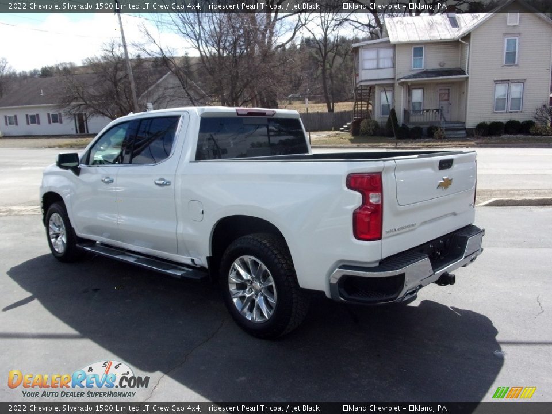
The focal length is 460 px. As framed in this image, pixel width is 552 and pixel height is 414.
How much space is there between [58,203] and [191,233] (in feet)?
9.38

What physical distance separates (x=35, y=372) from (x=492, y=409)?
10.7 feet

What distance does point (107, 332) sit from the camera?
13.4 ft

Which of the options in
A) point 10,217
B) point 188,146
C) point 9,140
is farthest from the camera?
point 9,140

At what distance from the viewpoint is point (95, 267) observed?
19.8ft

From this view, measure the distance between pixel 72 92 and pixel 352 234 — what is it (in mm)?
41507

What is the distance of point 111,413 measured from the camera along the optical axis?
3008 millimetres

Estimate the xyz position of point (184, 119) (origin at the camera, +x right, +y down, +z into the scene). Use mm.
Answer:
(-892, -852, 4457)

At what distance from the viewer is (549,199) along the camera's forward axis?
338 inches

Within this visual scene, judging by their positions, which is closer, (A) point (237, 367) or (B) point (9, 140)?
(A) point (237, 367)

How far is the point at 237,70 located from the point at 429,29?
534 inches

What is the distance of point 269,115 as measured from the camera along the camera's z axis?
509cm

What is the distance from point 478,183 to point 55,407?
10386 millimetres

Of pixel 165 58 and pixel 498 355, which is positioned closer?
pixel 498 355

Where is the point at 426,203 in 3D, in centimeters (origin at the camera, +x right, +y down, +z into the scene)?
(118, -2, 355)

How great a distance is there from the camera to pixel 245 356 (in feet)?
11.8

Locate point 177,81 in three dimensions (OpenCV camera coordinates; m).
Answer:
(-8.01, -10.20, 37.00)

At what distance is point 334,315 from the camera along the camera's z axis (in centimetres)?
436

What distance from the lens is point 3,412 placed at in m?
3.03

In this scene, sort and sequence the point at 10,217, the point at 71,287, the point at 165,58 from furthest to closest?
the point at 165,58, the point at 10,217, the point at 71,287

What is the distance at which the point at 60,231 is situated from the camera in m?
6.12

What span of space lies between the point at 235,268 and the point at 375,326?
1368 mm

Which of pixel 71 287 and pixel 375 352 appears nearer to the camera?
pixel 375 352
